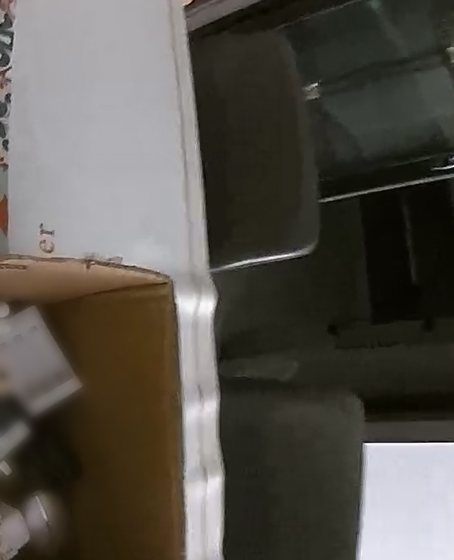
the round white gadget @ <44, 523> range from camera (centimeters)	36
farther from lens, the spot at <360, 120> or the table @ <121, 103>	spot at <360, 120>
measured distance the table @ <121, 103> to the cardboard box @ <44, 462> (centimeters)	41
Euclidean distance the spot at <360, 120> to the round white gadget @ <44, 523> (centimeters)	152
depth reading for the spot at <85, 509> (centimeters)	38
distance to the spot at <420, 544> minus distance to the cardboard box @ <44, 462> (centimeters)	87
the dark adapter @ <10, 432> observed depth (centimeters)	35
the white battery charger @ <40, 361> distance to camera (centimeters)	38
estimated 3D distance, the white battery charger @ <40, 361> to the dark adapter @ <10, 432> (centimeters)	6
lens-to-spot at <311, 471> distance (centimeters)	77
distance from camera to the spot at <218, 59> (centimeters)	77
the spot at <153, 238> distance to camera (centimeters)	59
